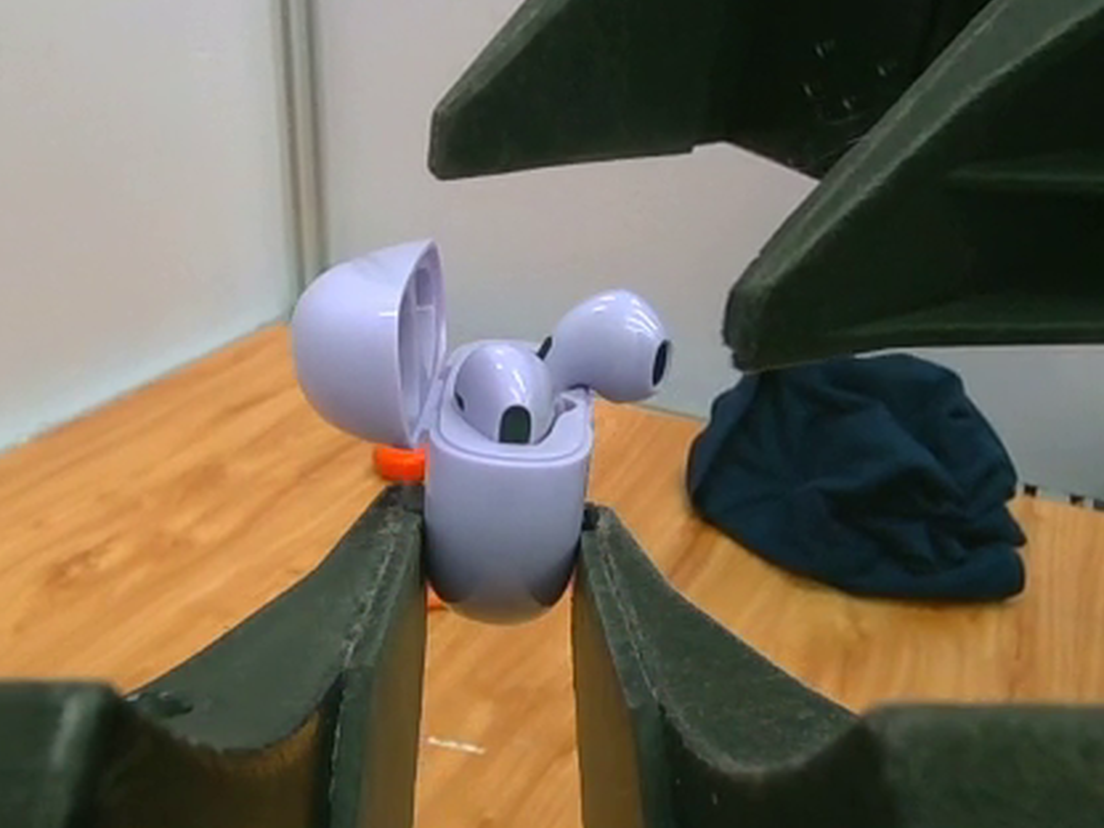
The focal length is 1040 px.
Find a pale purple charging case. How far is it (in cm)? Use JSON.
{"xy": [502, 505], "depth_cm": 12.0}
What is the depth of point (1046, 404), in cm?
74.9
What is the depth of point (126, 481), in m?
0.677
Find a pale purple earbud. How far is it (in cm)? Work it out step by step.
Pixel: (609, 346)
Edge pixels: (553, 380), (662, 326)
Span in pixels = sqrt((662 - 553)^2 + (380 - 326)^2) = 122 px
True span ≈ 1.5 cm
Distance from the camera = focal length * true span / span in pixels = 1040 * 1.5 / 122 = 12.8 cm
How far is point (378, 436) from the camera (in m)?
0.127
